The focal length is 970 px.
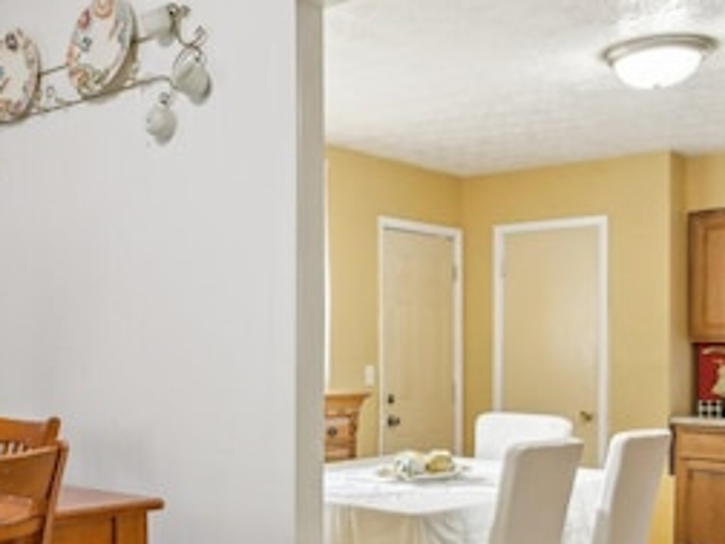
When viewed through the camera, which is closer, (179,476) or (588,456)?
(179,476)

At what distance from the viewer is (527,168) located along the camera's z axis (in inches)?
254

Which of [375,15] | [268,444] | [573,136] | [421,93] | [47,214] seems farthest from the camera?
[573,136]

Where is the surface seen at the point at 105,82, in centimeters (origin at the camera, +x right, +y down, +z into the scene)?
(-71, -53, 264)

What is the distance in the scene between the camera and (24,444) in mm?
2389

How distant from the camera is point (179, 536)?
243 centimetres

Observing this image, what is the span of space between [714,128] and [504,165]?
1218mm

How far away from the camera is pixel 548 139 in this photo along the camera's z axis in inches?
222

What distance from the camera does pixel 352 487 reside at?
345cm

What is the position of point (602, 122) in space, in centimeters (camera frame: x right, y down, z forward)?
(114, -72, 529)

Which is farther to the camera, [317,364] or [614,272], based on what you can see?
[614,272]

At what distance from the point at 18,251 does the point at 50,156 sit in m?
0.33

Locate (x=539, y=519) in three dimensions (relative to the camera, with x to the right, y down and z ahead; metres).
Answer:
(0.53, 0.78, 3.17)

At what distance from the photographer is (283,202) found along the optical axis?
2.30 meters

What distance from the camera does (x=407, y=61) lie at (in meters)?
4.08

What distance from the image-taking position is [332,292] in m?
5.50

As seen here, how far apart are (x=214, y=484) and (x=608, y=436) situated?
4157mm

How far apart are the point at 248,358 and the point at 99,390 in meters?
0.59

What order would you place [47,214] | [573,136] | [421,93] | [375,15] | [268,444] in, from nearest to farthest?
1. [268,444]
2. [47,214]
3. [375,15]
4. [421,93]
5. [573,136]

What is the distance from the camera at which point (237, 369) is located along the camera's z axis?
2.35 m

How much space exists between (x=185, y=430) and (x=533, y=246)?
428 centimetres

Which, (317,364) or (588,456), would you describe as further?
(588,456)

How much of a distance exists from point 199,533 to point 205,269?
26.6 inches
